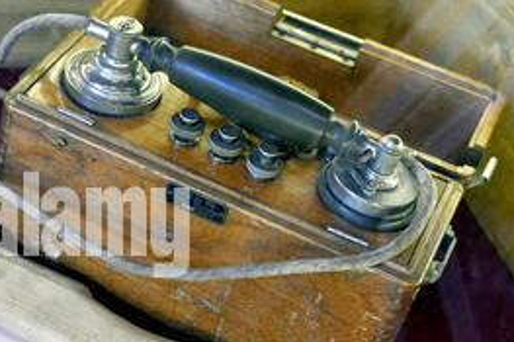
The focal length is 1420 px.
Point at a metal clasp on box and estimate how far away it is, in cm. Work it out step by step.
Location: (440, 256)
Opposite edges: (428, 282), (452, 229)
Size in pixels = √((452 - 428)² + (282 - 229)²) = 58 px
Actual size ≈ 3.5 cm
Distance = focal length × actual size / size in pixels = 1420 × 3.5 / 58 = 85.7 cm
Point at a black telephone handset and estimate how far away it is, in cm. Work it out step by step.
Location: (255, 110)
Opposite edges: (86, 32), (415, 192)
Size in pixels = √((415 - 86)² + (192 - 32)²) = 366 px
Actual size ≈ 21.4 cm
Distance = focal length × actual size / size in pixels = 1420 × 21.4 / 366 = 83.0 cm
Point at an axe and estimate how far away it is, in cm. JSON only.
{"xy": [55, 337], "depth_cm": 88.7}
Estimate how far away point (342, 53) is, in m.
0.962
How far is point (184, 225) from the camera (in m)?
0.863
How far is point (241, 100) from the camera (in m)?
0.835
